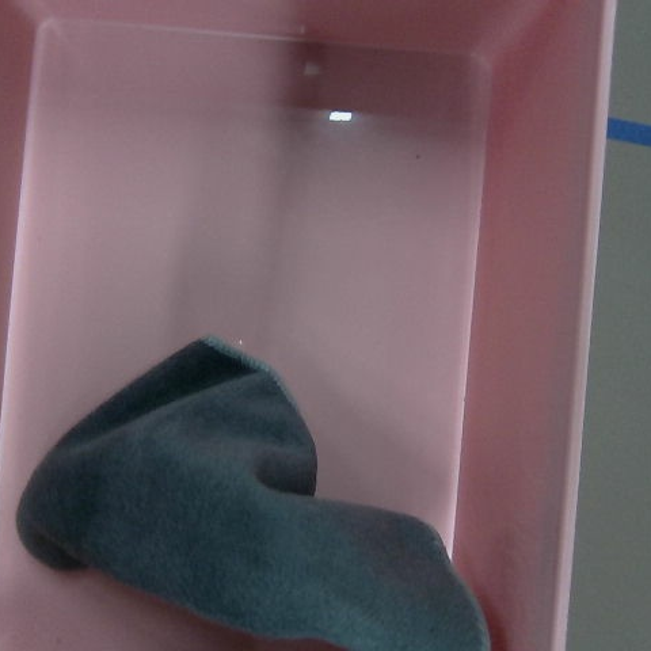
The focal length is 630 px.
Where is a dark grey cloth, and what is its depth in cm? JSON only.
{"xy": [178, 491], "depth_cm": 24.6}
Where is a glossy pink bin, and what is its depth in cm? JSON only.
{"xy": [105, 183], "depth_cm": 30.4}
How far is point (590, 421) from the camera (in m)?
0.308
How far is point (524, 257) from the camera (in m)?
0.254
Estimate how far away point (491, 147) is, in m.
0.298
